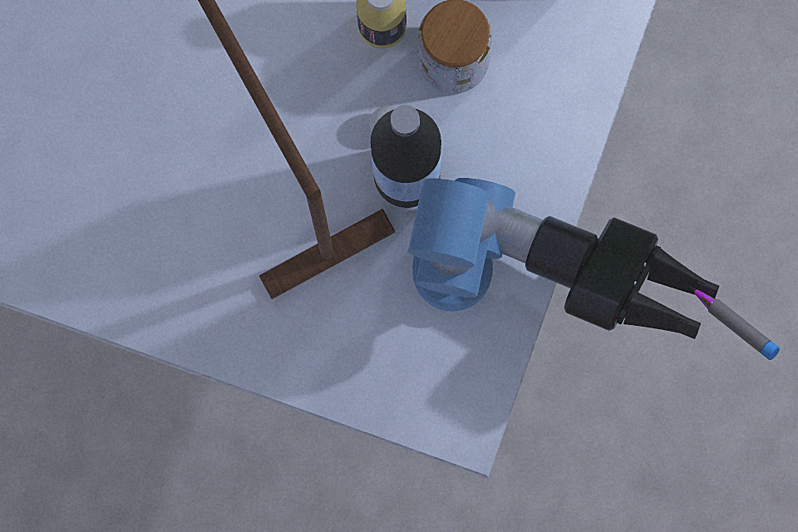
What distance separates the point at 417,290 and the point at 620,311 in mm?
254

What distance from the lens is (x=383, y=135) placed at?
107.91 inches

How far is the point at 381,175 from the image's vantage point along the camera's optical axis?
9.249ft

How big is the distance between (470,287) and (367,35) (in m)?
0.336

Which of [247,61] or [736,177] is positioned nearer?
[247,61]

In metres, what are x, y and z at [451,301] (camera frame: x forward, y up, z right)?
(2.899, -0.040, 0.059)

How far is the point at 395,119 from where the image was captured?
2660mm

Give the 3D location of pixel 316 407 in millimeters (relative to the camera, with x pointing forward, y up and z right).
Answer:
(2917, -160, -93)

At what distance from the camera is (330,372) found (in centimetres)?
292.3

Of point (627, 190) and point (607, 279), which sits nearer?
point (607, 279)

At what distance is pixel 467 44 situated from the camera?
9.338ft

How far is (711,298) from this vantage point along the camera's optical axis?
111.75 inches

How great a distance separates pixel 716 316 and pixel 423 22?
455 millimetres

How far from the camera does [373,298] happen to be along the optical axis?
115.59 inches

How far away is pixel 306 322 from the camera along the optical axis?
2.932 m

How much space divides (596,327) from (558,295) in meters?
0.070
